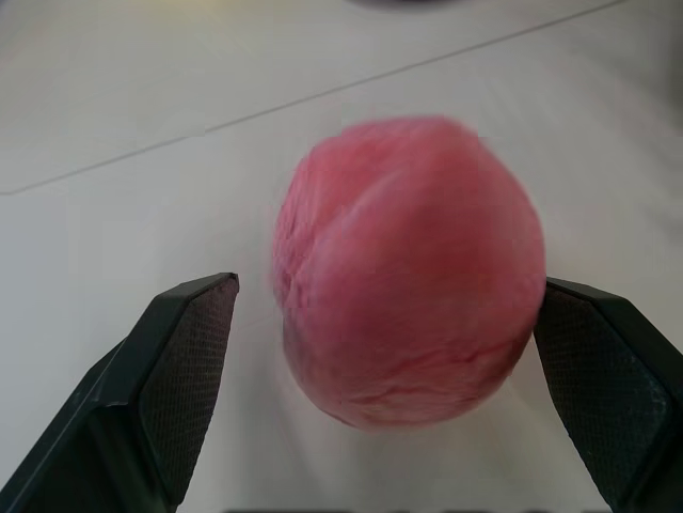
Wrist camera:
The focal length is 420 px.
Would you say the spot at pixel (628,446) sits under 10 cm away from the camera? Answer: Yes.
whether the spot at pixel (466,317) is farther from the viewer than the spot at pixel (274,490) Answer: No.
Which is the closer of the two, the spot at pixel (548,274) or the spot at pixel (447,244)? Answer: Going with the spot at pixel (447,244).
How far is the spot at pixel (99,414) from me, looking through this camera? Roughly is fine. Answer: Close to 6 cm.
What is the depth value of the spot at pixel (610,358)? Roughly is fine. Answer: The camera is 7 cm from the spot at pixel (610,358).
